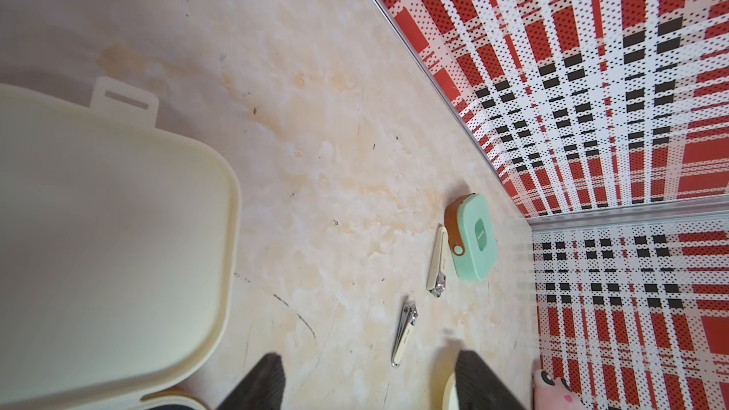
Suppose a hand presses on the camera-view right side of the lid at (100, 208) and shoves it sideways; will the lid go away from the gripper or toward the gripper?
[a] toward the gripper [b] away from the gripper
b
Relative to the lid, is the camera's pointing error a leftward one?
[a] yes [b] no
b
